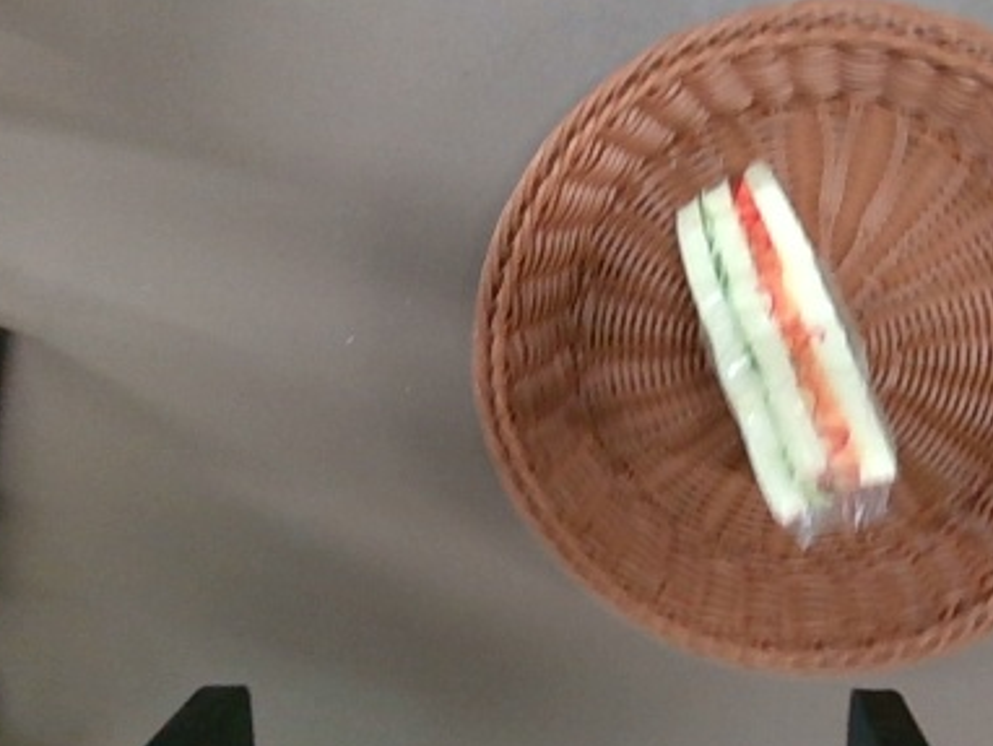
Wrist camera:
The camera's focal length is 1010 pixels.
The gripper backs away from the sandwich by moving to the left.
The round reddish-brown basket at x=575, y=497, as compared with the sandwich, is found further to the left in the image.
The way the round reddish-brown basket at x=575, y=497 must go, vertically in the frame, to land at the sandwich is up.
